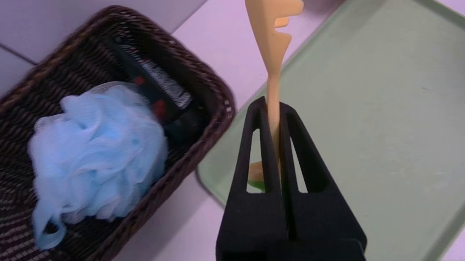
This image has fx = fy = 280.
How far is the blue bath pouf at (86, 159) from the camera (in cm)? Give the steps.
True size ≈ 12.9 cm
Endpoints: (61, 99), (113, 220)
Apparent size = √((113 - 61)² + (220 - 99)²) = 132 px
Distance from the camera = focal length · true size / apparent size = 280 · 12.9 / 132 = 27.4 cm
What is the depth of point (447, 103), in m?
0.33
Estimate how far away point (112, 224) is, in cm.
33.2
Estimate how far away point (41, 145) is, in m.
0.25
